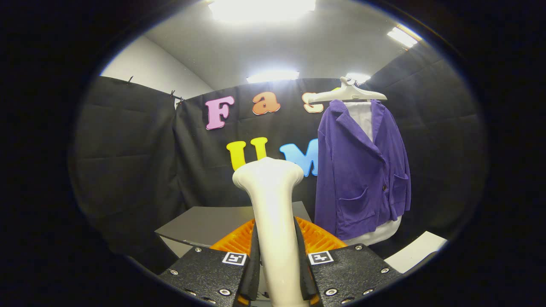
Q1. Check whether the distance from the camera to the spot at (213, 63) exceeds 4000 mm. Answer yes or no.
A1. no

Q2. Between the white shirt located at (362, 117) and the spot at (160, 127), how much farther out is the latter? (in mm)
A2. 336

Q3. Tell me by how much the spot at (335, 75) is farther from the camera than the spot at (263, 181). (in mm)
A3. 2523

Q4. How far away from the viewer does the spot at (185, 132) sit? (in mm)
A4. 955

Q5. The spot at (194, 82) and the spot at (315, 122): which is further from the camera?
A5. spot at (194, 82)

